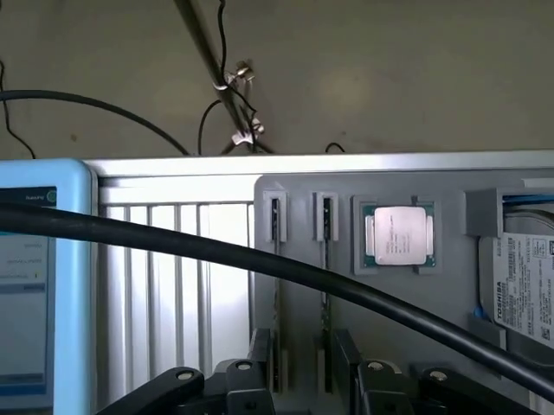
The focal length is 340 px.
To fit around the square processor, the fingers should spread 4.9 cm.
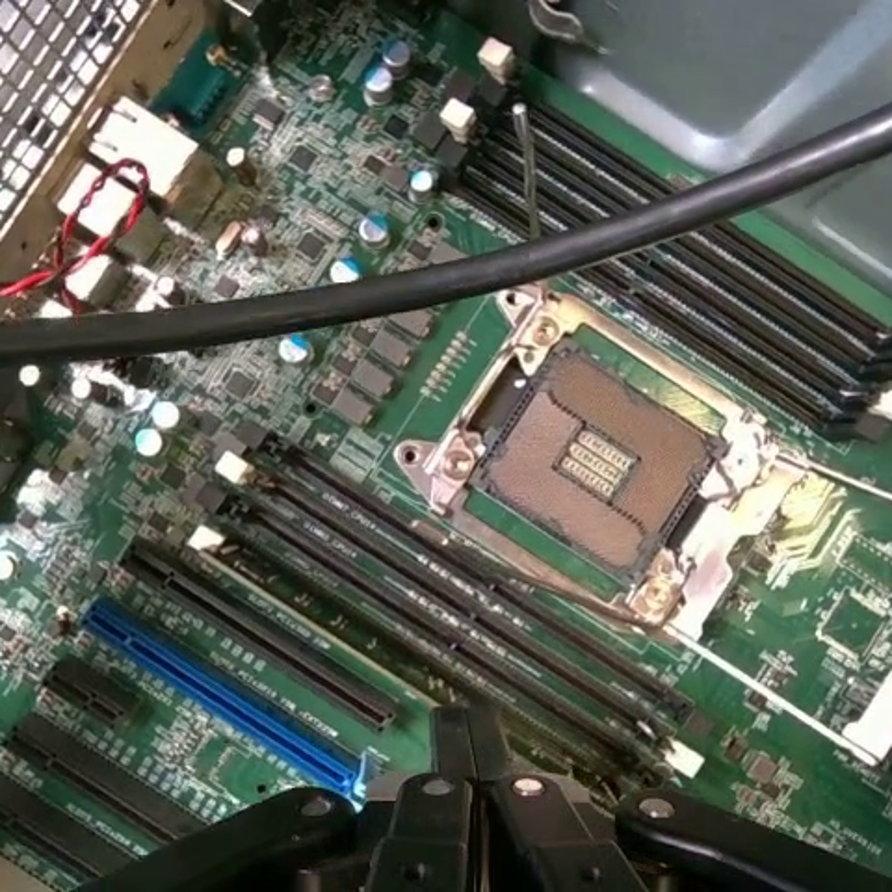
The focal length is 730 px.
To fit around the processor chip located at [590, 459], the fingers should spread 5.9 cm.
